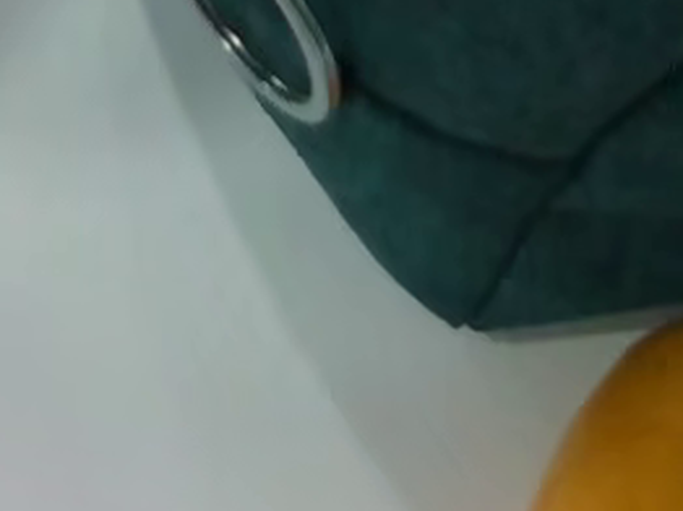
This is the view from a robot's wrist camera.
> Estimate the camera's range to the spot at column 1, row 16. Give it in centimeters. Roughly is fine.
Its depth is about 43 cm.
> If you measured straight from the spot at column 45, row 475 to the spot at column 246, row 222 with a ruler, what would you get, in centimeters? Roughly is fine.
About 8 cm apart.
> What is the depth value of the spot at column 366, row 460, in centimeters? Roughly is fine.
Looks like 38 cm.
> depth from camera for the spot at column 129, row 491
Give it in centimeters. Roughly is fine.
It's 38 cm away.
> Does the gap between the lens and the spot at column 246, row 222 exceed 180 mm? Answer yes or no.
yes
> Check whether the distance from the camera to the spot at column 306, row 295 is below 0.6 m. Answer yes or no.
yes
